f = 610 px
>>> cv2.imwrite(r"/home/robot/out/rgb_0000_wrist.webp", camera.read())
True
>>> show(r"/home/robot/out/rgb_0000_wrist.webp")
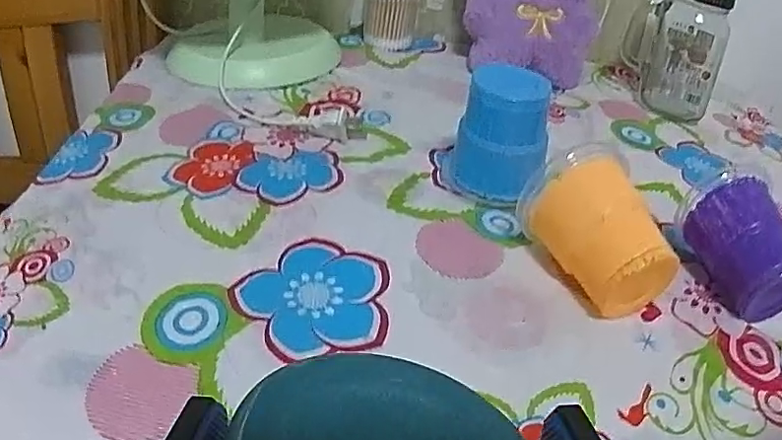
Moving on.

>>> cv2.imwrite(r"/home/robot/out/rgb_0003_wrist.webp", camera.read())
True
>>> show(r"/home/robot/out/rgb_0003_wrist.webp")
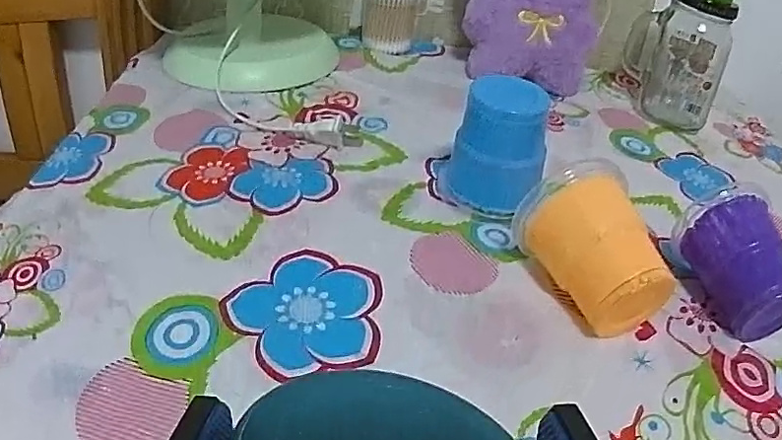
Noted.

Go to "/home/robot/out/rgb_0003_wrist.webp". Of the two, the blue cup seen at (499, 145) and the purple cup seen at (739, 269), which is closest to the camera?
It looks like the purple cup is nearer.
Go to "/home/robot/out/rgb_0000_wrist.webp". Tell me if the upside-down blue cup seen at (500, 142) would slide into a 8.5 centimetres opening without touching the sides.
Yes.
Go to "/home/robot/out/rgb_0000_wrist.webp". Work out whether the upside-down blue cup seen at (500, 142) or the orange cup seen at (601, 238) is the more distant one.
The upside-down blue cup, by depth.
